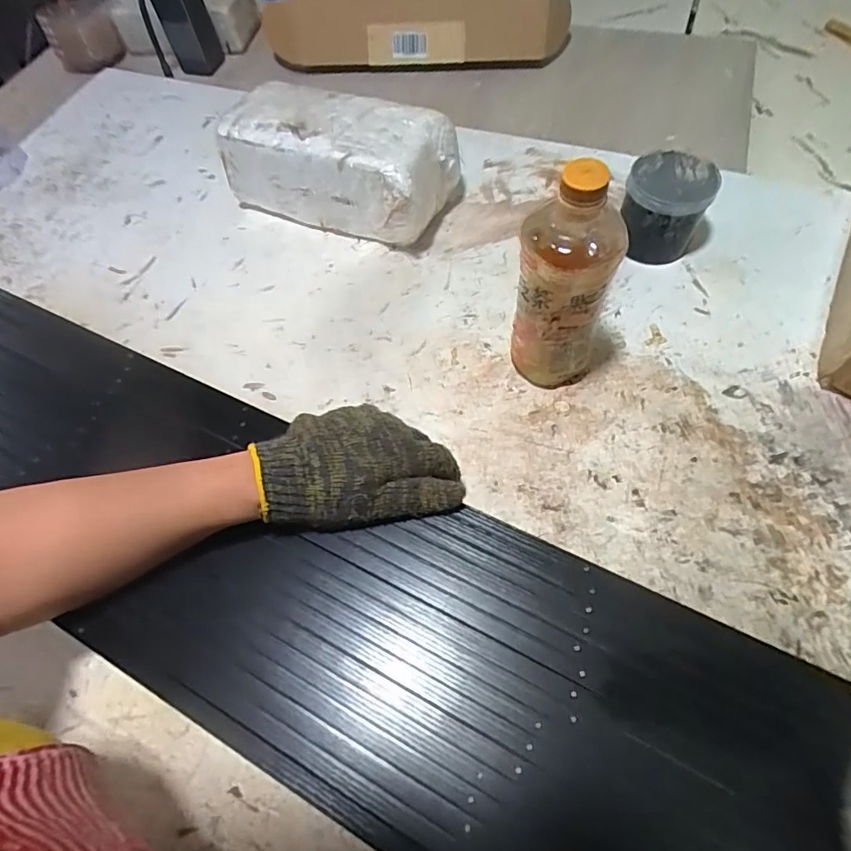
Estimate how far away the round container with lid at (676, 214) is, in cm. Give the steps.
Edge pixels: (666, 150), (666, 264)
Actual span ≈ 11.6 cm
Span in the image = 264 − 150 = 114 px
Focal length ≈ 520 px
Depth = focal length × actual span ÷ span in the image = 520 × 11.6 ÷ 114 = 52.9 cm
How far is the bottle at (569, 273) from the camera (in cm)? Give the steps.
Edge pixels: (601, 160), (525, 380)
Actual span ≈ 18.0 cm
Span in the image = √((601 − 525)² + (380 − 160)²) = 233 px
Depth = focal length × actual span ÷ span in the image = 520 × 18.0 ÷ 233 = 40.2 cm
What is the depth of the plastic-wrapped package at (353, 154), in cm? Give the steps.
Edge pixels: (216, 132), (459, 183)
Actual span ≈ 27.5 cm
Span in the image = √((459 − 216)² + (183 − 132)²) = 248 px
Depth = focal length × actual span ÷ span in the image = 520 × 27.5 ÷ 248 = 57.7 cm
